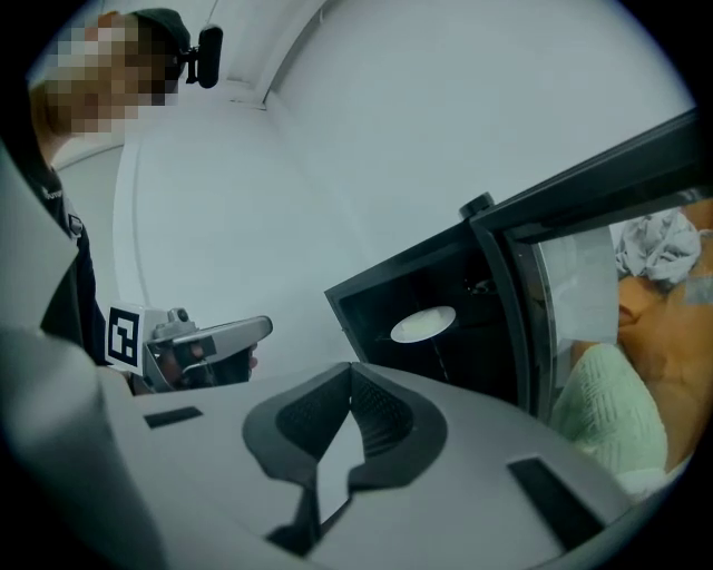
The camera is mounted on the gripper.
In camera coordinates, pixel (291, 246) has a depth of 80.8cm.
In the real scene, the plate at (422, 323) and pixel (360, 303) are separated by 16.5cm, point to point.
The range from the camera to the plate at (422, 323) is 36.3cm.
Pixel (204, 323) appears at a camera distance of 49.3cm.
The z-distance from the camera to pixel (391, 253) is 85.0cm.
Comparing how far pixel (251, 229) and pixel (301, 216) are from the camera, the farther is pixel (301, 216).
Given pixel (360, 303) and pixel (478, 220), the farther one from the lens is pixel (360, 303).
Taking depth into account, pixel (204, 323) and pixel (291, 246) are 51.8cm apart.
